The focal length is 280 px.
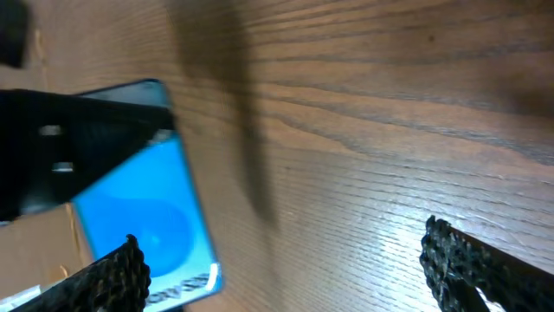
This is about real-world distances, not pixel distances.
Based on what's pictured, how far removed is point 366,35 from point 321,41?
30 mm

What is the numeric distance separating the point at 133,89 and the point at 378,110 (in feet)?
0.493

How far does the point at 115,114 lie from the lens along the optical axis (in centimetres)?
16.6

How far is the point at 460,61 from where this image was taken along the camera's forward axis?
0.421ft

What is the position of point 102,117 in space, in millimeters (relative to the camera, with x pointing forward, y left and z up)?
(164, 101, 22)

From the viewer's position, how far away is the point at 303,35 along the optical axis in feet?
0.600

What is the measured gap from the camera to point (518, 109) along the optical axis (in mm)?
118

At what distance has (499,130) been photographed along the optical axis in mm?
123

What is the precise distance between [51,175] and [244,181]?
136 mm

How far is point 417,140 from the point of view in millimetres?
147

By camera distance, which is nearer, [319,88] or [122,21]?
[319,88]

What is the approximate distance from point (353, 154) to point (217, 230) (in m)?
0.178

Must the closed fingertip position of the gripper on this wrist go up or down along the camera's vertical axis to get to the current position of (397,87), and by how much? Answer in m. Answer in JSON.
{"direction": "up", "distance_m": 0.070}

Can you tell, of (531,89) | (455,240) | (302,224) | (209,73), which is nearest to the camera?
(455,240)

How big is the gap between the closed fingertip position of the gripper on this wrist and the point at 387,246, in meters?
0.102

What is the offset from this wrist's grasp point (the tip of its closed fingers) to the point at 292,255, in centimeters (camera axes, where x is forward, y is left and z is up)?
(12.9, -1.4, -4.5)

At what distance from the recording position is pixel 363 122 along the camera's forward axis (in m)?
0.165

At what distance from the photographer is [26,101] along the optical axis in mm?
146

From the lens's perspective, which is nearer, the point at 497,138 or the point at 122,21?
the point at 497,138

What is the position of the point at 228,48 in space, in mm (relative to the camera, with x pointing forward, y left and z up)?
(234, 39, 89)

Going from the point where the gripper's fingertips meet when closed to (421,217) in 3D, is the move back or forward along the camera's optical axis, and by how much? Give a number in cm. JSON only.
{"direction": "forward", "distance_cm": 5.7}

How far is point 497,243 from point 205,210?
0.248m

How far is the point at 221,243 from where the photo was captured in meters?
0.292

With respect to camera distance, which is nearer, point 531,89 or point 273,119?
point 531,89

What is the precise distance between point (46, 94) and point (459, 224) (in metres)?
0.229

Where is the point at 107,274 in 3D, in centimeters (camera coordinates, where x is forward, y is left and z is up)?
(7.8, 4.7, -3.3)

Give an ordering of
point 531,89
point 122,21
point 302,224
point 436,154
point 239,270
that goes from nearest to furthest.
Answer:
point 531,89, point 436,154, point 302,224, point 239,270, point 122,21
